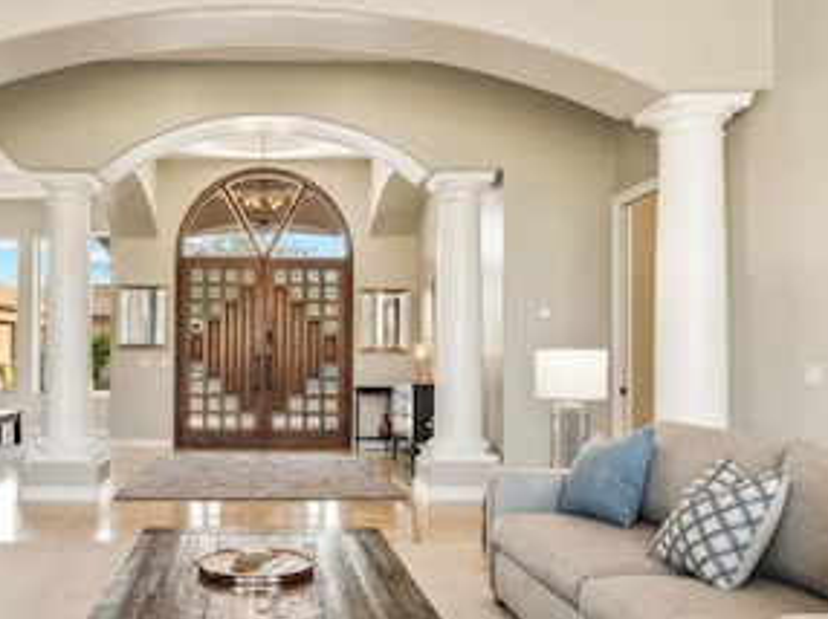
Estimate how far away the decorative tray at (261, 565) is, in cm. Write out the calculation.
Opposite edges: (195, 567), (314, 567)
Actual size ≈ 38.2 cm
Size in pixels = 314 - 195 = 119 px
Focal length ≈ 970 px
Depth = focal length · actual size / size in pixels = 970 · 38.2 / 119 = 311.4 cm
